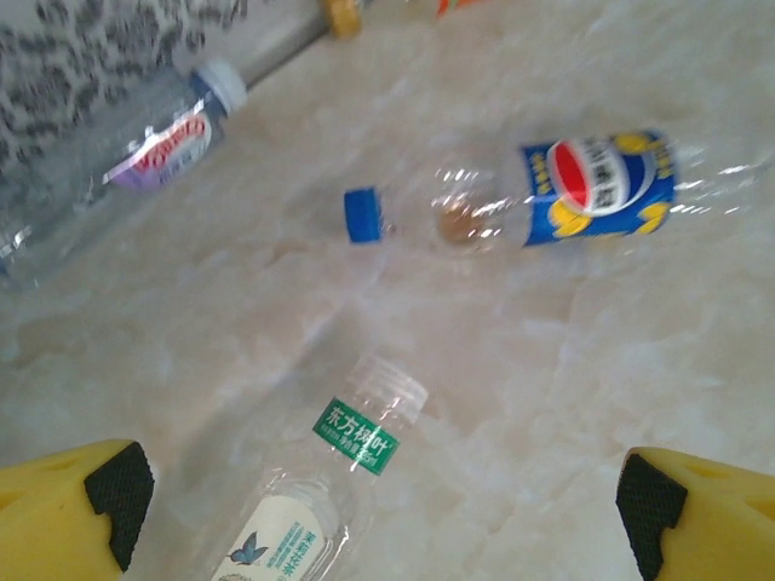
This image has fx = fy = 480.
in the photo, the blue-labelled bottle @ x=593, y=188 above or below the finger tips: above
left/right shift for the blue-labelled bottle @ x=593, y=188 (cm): right: 11
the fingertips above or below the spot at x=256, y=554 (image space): above
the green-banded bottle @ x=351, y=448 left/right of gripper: left
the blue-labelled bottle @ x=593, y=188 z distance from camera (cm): 24
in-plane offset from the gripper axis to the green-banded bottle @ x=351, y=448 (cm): left: 1 / down: 8
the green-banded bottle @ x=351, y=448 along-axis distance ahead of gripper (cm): 9
